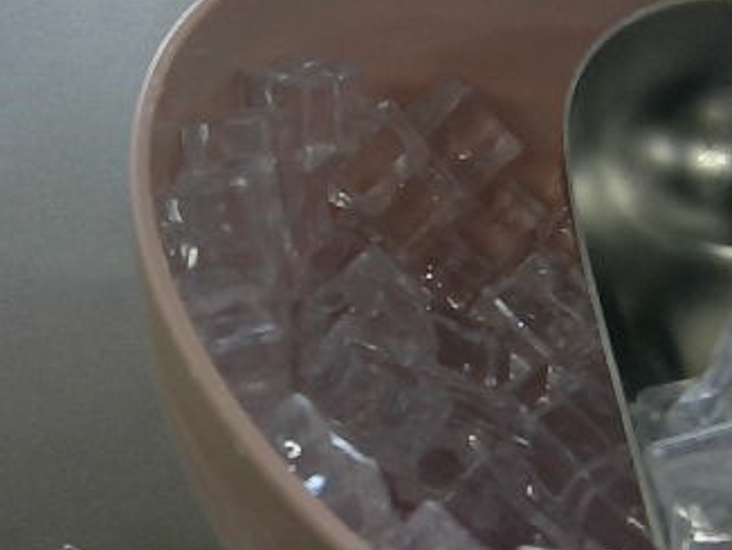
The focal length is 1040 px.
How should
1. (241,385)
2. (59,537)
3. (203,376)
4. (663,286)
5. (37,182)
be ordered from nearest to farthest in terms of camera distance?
1. (203,376)
2. (241,385)
3. (663,286)
4. (59,537)
5. (37,182)

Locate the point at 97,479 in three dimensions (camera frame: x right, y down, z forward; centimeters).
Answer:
(-6.9, 5.3, 26.6)

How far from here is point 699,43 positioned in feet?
0.746

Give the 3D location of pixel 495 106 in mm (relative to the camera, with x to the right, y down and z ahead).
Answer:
(34, -45, 282)

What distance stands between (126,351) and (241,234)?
9.1 cm

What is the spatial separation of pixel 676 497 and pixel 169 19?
0.312 meters

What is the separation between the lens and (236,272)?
216 mm

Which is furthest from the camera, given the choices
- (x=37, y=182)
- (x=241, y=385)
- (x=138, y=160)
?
(x=37, y=182)

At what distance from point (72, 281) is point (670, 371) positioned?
0.597 ft

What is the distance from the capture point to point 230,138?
0.232m

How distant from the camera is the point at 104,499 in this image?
262 millimetres

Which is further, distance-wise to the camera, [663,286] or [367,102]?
[367,102]

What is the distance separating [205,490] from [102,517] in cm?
10.3

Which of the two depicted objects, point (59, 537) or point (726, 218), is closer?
point (726, 218)

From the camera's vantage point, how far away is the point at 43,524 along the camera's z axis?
255mm

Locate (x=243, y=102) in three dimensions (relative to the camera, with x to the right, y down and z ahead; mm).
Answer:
(-29, -41, 243)

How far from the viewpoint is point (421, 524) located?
172 millimetres

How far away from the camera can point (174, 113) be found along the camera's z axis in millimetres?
211

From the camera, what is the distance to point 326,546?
0.134 metres

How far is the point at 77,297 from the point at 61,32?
0.484ft

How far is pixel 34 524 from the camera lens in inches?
10.04

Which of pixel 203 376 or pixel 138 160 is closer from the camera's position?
pixel 203 376

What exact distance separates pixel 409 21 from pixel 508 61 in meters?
0.030
